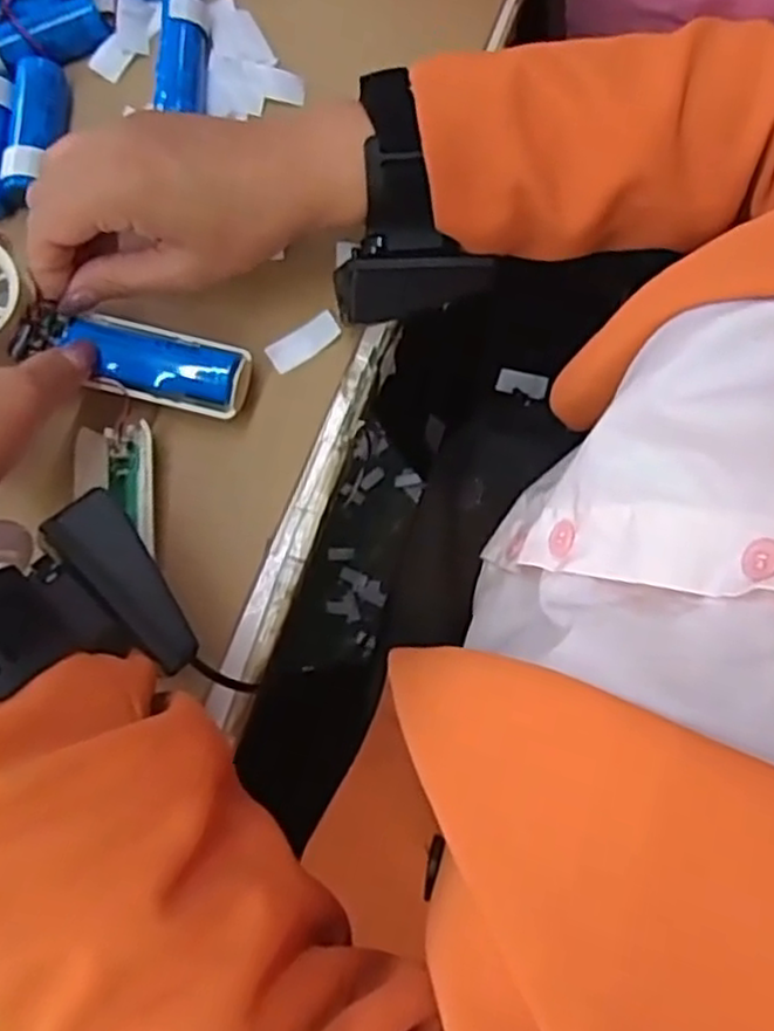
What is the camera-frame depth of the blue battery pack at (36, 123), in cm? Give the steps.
Opposite edges: (39, 57), (16, 209)
True span parallel to the image plane ≈ 7.4 cm
Span in pixels = √((39 - 16)² + (209 - 57)²) = 154 px
Focal length ≈ 830 px
Distance = focal length · true span / span in pixels = 830 · 7.4 / 154 = 39.9 cm
